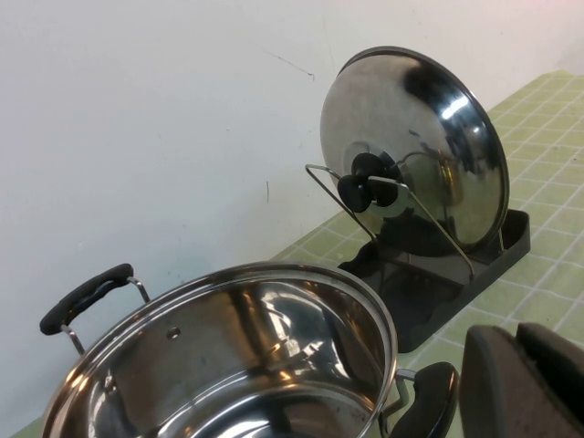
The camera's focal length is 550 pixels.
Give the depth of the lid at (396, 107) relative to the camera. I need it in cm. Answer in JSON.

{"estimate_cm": 46.5}

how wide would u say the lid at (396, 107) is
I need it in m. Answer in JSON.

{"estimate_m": 0.097}

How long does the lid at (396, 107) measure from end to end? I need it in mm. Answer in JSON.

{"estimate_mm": 196}

